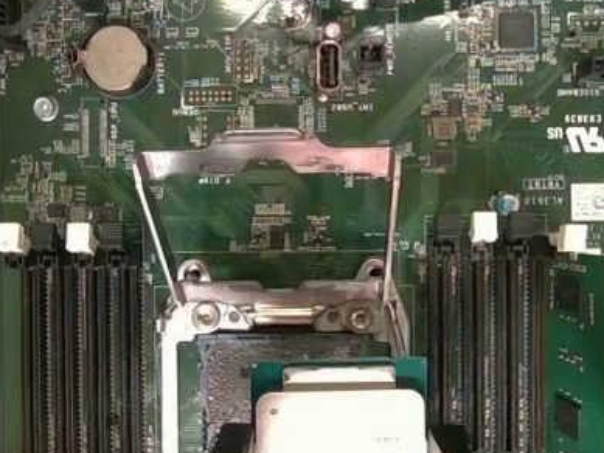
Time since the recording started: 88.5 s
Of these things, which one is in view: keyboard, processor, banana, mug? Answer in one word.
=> Processor
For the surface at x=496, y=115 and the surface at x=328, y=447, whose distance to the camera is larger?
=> The surface at x=496, y=115
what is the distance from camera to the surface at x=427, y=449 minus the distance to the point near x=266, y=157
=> -37mm
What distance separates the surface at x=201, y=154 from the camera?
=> 188mm
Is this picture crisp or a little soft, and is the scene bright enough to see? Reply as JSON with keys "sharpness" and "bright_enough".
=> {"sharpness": "a little soft", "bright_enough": true}
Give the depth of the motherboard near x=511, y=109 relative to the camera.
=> 187mm
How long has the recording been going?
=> 88.5 s
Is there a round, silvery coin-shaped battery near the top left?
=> Yes, there is.
